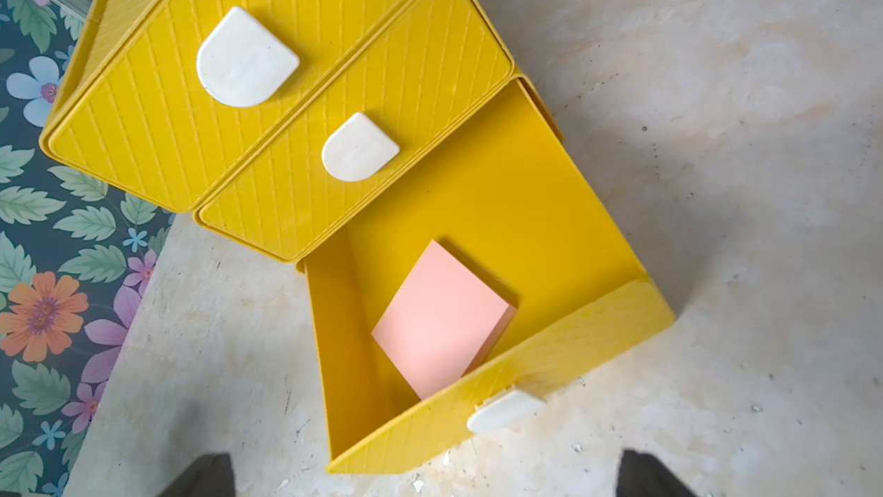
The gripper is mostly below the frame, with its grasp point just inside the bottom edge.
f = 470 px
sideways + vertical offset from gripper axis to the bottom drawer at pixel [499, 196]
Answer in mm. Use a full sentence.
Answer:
The alignment correction needed for the bottom drawer at pixel [499, 196] in the gripper's frame is 59mm to the right and 49mm down.
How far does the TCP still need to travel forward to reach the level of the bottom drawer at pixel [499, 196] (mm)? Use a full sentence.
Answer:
In the pointing direction, the distance still to close between the jaws and the bottom drawer at pixel [499, 196] is 233mm.
